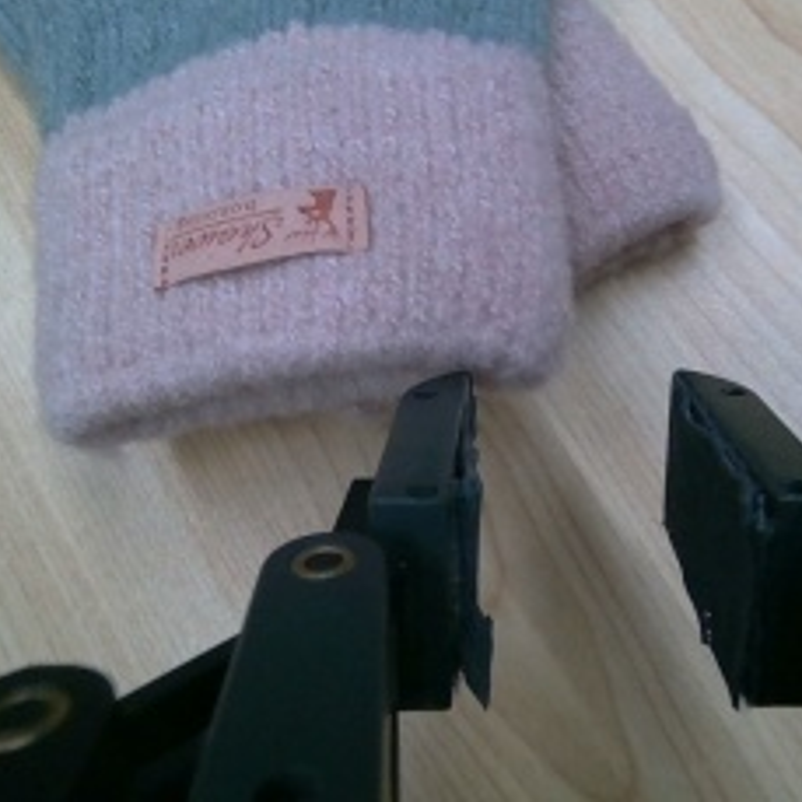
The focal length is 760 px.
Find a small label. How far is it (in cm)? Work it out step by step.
Pixel: (274, 225)
Endpoints: (156, 251), (366, 211)
Apparent size = sqrt((366 - 156)^2 + (251 - 211)^2) = 214 px
Physical size ≈ 3.3 cm
Distance = focal length * physical size / apparent size = 760 * 3.3 / 214 = 11.7 cm
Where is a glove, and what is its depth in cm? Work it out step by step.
Pixel: (292, 106)
Endpoints: (35, 202), (560, 182)
Apparent size = sqrt((560 - 35)^2 + (202 - 182)^2) = 525 px
Physical size ≈ 8.8 cm
Distance = focal length * physical size / apparent size = 760 * 8.8 / 525 = 12.7 cm
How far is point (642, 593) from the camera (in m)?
0.125
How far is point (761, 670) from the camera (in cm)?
7.4
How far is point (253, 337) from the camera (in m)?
0.112
